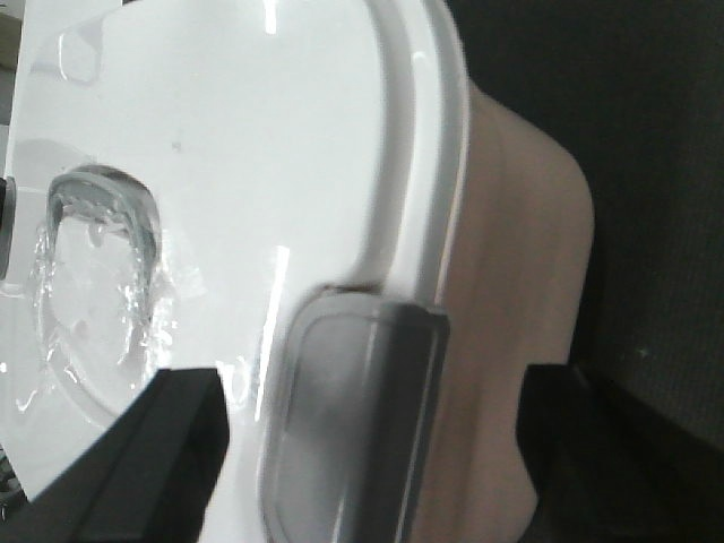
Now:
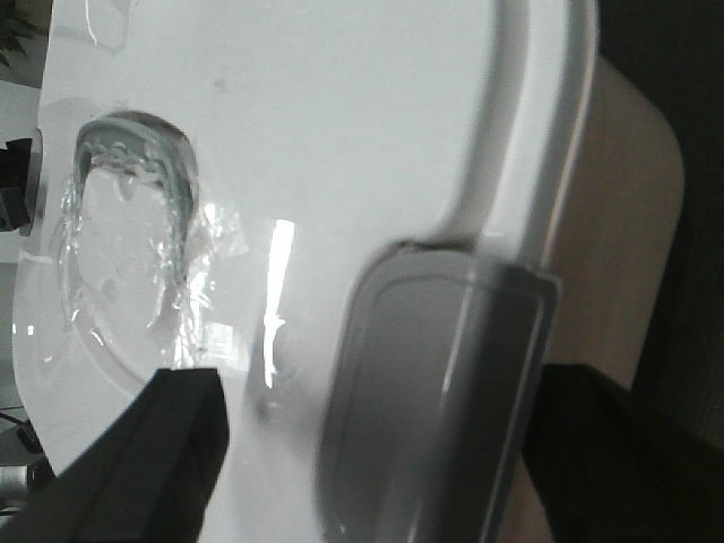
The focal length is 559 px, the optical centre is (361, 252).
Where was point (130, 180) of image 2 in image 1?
[99, 228]
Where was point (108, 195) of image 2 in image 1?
[79, 241]
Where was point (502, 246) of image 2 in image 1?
[402, 288]
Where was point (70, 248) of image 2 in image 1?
[44, 291]
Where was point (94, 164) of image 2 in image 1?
[66, 213]
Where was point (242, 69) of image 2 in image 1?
[196, 134]
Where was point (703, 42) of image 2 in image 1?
[611, 90]
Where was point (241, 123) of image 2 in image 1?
[196, 181]
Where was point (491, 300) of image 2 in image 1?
[391, 333]
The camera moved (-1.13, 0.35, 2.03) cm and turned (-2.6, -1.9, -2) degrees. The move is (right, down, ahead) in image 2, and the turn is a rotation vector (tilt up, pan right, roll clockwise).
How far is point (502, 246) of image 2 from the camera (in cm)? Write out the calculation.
Match in image 1: (402, 288)
Lens distortion: small
Without the rotation = (402, 288) rotated by (2.6, 1.9, 2) degrees = (420, 264)
Shift in x = 420 - 502 = -82 px
Pixels from centre = 420 - 361 = 59 px
Depth = (focal length × move right - pixels from centre × move ahead) / shift = (559 × (-1.13) - 59 × 2.03) / (-82) = (-631.67 - 119.77) / (-82) = -751.44 / (-82) = 9.2 cm
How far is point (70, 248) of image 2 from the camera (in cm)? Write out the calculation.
Match in image 1: (44, 291)
Lens distortion: small
Without the rotation = (44, 291) rotated by (2.6, 1.9, 2) degrees = (68, 255)
Shift in y = 255 - 248 = 7 px, too small to triangulate
Depth ≈ 25.9 cm
